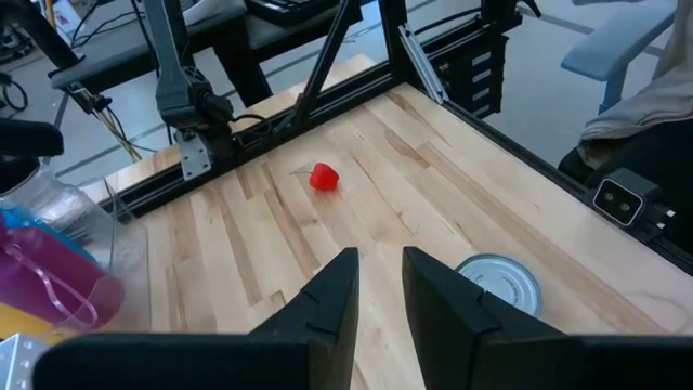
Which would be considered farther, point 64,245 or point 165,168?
point 165,168

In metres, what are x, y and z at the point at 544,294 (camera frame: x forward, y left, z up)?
(0.353, -0.197, -0.097)

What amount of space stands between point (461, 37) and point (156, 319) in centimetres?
72.0

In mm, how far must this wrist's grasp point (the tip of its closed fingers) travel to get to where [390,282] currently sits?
308

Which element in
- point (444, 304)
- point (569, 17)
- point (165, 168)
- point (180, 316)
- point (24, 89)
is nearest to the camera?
point (444, 304)

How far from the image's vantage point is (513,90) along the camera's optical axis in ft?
5.96

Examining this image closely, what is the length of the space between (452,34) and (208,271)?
0.64 m

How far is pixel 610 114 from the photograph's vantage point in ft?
2.31

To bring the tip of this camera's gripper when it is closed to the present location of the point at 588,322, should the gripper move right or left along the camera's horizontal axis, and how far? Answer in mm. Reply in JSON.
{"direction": "right", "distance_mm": 215}

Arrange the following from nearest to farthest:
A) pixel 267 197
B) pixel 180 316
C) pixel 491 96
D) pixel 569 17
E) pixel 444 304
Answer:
pixel 444 304, pixel 180 316, pixel 267 197, pixel 491 96, pixel 569 17

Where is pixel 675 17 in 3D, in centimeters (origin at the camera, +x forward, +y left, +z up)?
(61.4, -57.3, 31.8)

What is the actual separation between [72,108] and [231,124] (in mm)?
3696

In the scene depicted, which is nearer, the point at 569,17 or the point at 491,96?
the point at 491,96

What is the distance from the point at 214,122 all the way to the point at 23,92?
4.56 m

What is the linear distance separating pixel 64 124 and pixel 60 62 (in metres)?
3.13

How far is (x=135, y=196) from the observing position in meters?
0.62

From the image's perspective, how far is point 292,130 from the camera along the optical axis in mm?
634

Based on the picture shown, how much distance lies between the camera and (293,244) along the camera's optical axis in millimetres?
478

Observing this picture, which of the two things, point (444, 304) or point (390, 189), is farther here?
point (390, 189)

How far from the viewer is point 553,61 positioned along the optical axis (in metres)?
1.90

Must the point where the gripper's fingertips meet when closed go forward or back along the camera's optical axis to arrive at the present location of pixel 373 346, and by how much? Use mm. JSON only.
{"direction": "forward", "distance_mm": 253}

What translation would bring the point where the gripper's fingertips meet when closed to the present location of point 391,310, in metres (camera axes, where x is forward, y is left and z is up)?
(0.273, -0.036, -0.103)

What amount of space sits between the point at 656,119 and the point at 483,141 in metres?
0.38

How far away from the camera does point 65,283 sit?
376mm

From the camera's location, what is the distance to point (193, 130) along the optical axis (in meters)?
0.57

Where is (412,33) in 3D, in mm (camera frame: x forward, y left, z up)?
(605, -108, 286)

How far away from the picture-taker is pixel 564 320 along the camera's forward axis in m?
0.33
